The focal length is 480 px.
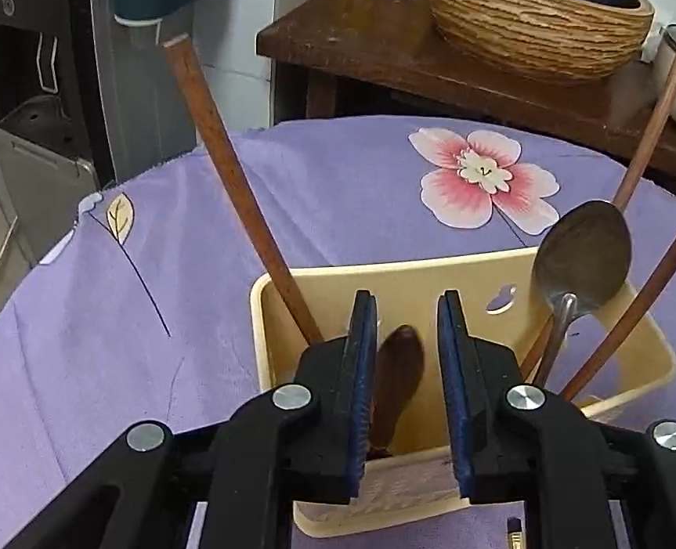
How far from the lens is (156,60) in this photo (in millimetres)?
683

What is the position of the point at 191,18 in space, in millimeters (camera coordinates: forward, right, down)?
(726, -270, -428)

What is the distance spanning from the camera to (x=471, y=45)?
0.617 metres

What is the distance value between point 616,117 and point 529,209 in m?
0.304

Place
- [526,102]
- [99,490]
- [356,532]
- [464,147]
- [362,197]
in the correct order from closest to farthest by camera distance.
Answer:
[99,490]
[356,532]
[362,197]
[464,147]
[526,102]

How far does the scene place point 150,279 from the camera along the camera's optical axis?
336 millimetres

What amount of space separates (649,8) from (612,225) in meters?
0.667

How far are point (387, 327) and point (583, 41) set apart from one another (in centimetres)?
55.5

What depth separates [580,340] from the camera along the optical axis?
33.1 centimetres

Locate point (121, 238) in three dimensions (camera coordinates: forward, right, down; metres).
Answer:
(0.354, -0.172, -0.022)

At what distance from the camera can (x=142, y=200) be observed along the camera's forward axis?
382mm

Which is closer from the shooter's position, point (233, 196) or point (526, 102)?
point (233, 196)

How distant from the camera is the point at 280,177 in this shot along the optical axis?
1.342 feet

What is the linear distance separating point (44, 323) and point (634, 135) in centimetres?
69.5

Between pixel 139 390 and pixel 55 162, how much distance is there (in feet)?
1.881

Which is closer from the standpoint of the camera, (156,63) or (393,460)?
(393,460)

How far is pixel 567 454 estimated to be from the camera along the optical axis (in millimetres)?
68

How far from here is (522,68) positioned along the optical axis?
23.35 inches

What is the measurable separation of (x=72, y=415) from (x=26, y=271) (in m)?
0.897

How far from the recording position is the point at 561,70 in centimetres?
57.6

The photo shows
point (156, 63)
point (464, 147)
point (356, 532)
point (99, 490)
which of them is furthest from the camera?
point (156, 63)

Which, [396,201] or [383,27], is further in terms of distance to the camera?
[383,27]

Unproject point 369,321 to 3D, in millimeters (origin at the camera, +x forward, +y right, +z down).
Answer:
(117, 7, 11)
